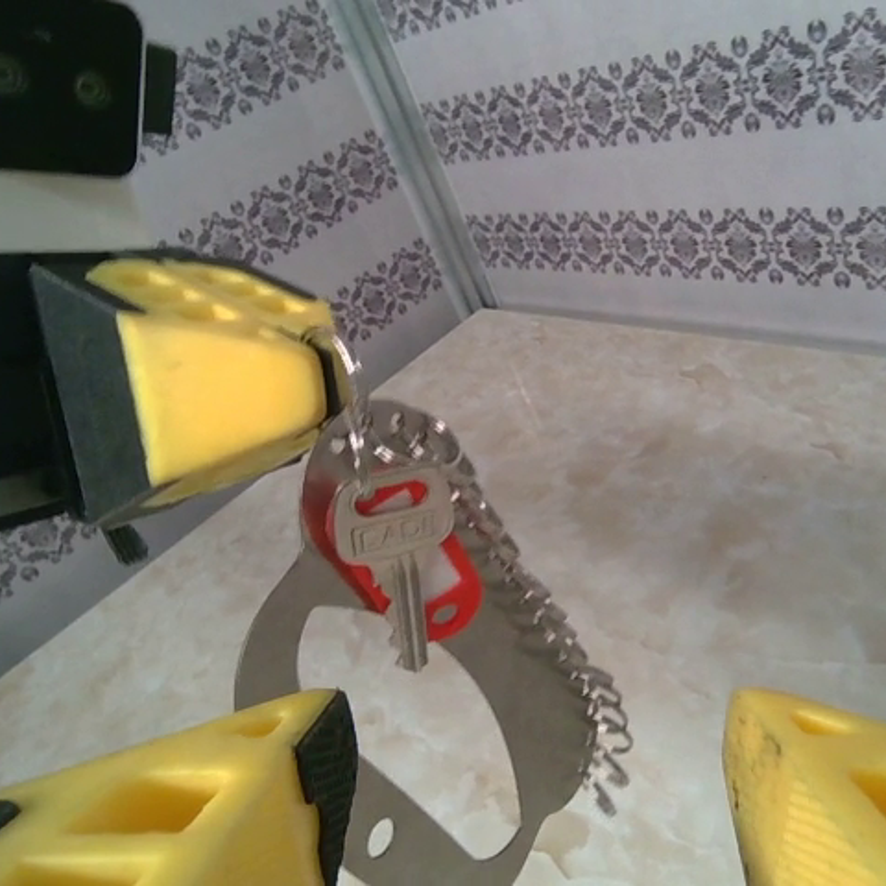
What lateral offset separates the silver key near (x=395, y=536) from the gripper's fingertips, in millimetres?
Just about 29 millimetres left.
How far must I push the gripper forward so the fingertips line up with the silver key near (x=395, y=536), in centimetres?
About 6 centimetres, forward only.
